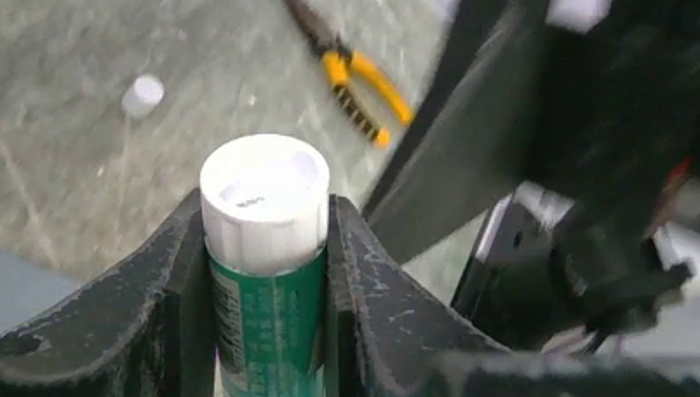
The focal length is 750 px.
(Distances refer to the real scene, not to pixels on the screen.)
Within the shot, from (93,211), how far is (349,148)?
0.216 meters

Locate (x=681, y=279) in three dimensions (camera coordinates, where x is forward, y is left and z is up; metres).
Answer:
(0.485, -0.205, -0.049)

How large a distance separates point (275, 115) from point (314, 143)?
0.119 ft

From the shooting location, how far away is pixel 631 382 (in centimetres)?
3.5

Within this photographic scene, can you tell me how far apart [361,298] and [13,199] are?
36.3 centimetres

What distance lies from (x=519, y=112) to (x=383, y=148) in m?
0.412

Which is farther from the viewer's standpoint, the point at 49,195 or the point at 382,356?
the point at 49,195

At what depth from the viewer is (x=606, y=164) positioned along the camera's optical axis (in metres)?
0.198

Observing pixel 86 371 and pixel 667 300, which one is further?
pixel 667 300

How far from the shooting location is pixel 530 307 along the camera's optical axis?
22.34 inches

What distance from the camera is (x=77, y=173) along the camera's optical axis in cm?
43.4

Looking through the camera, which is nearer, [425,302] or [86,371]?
[86,371]

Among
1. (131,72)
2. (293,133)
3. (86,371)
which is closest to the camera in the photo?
(86,371)

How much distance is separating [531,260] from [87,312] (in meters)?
0.521

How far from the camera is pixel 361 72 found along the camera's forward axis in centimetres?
60.7

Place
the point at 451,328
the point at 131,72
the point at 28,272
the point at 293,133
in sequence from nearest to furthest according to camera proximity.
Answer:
the point at 451,328, the point at 28,272, the point at 131,72, the point at 293,133

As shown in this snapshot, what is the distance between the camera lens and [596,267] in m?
0.505

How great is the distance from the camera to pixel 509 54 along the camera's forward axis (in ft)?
0.567

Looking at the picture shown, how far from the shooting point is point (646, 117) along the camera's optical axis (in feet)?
0.619

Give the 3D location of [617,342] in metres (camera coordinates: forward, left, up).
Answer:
(0.681, -0.231, -0.122)

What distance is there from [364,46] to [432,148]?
1.630 feet

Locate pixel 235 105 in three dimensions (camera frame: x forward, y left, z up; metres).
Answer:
(0.529, 0.081, 0.067)

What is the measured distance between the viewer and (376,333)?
8.3 centimetres
